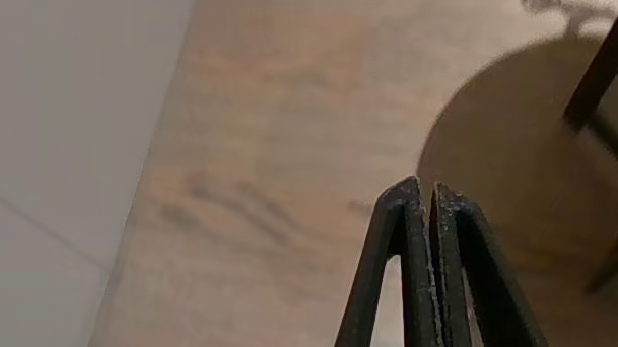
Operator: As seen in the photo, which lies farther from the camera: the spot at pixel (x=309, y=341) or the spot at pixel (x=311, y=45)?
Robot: spot at pixel (x=311, y=45)
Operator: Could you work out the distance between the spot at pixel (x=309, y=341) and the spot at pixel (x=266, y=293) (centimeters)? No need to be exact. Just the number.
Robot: 8
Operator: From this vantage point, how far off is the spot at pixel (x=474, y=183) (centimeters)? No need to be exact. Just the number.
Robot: 81
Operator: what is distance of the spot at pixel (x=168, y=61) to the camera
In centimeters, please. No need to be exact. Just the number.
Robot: 87
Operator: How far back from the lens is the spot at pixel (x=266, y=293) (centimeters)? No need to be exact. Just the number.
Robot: 78
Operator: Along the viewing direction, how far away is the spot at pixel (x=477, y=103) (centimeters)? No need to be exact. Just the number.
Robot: 84
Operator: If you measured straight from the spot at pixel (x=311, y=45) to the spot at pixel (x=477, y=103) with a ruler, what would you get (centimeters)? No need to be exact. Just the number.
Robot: 23
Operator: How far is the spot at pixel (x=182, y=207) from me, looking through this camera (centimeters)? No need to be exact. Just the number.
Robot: 82
